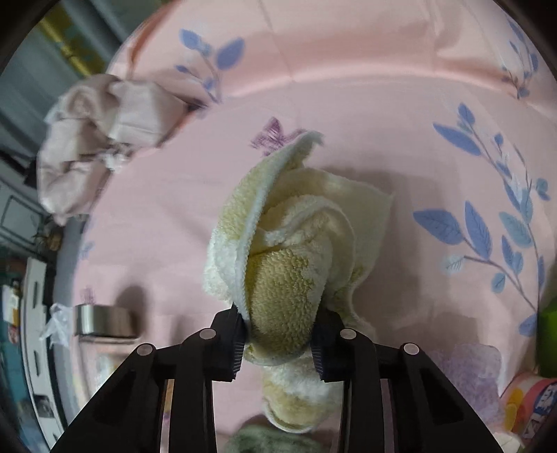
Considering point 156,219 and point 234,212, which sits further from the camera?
point 156,219

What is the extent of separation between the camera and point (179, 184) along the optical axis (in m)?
0.215

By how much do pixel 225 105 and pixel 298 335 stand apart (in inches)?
12.00

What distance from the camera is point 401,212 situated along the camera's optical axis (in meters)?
0.137

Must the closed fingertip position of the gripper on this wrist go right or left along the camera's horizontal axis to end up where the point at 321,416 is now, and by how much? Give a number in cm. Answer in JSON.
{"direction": "right", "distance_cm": 2.5}

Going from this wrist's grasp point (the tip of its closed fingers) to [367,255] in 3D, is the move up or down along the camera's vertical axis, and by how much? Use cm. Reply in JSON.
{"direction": "up", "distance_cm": 2.6}

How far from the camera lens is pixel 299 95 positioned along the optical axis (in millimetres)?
222

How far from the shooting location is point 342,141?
175 millimetres

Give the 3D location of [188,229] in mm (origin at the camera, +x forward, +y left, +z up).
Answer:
(188, 82, 9)

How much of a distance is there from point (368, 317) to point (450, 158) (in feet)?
0.519

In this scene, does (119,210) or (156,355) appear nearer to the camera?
(156,355)

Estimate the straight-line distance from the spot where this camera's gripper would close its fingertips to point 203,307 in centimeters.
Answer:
6.9

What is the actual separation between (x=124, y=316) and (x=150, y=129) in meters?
0.251

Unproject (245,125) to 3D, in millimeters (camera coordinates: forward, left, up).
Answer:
(222, 36, 130)

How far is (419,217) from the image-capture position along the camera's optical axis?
132 mm

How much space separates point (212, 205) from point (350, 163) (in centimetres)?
12.7

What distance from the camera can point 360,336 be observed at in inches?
2.90

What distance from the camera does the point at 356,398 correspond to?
46mm

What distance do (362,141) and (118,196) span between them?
32.8 centimetres

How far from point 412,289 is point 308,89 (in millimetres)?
251

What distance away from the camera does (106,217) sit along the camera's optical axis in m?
0.248

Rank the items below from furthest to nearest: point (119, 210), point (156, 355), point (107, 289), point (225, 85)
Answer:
point (225, 85) > point (119, 210) > point (107, 289) > point (156, 355)

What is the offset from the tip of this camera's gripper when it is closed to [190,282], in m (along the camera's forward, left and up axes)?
(0.040, 0.074, 0.000)

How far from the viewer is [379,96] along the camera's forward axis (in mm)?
187

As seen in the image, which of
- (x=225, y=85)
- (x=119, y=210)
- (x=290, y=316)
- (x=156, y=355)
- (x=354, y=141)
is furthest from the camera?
(x=225, y=85)

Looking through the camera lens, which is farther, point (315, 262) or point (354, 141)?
point (354, 141)

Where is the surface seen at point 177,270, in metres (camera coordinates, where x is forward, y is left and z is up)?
(0.177, 0.089, -0.029)
